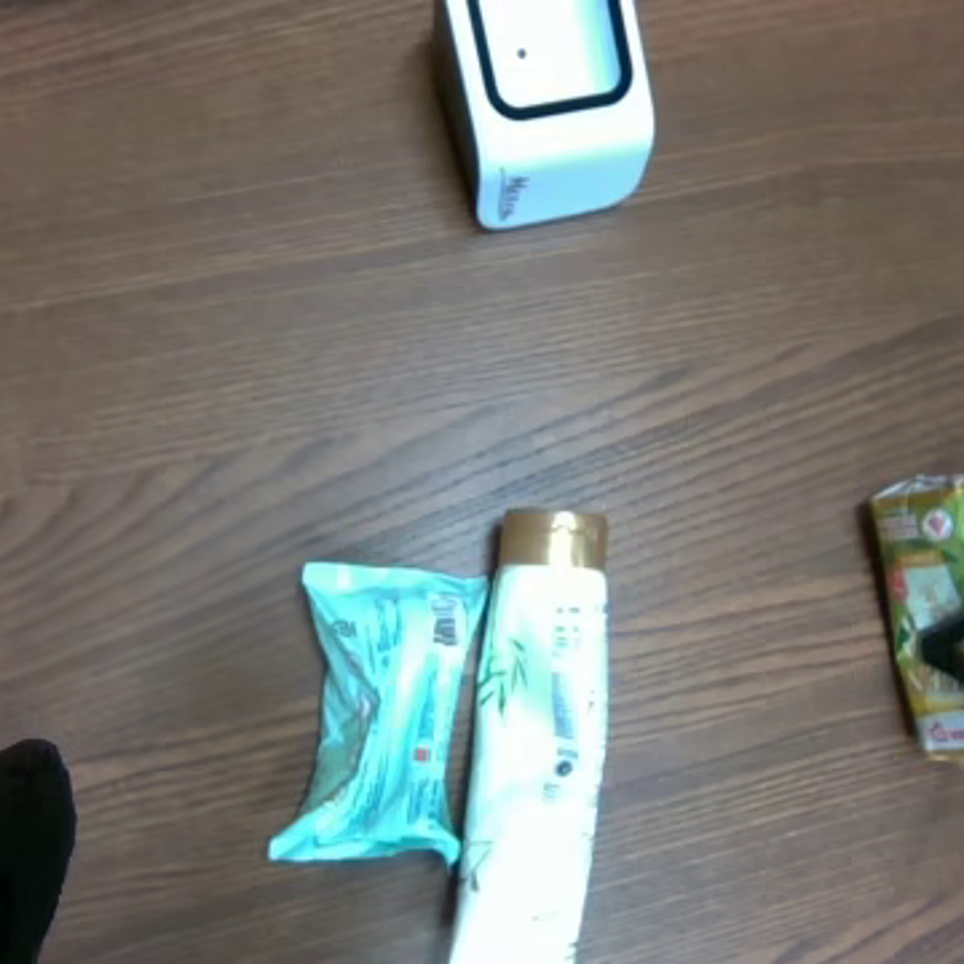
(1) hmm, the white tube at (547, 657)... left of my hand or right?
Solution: Right
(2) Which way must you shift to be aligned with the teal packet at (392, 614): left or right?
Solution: Left
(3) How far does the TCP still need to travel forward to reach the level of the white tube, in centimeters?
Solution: 22.9 centimeters
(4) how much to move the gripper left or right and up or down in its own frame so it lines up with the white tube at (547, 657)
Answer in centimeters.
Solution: 1.5 centimeters right, 15.6 centimeters down
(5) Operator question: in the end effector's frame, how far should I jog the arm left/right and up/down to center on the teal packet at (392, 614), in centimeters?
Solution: 5.3 centimeters left, 14.6 centimeters down
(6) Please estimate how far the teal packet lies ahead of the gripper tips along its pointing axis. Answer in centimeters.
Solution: 24.6 centimeters
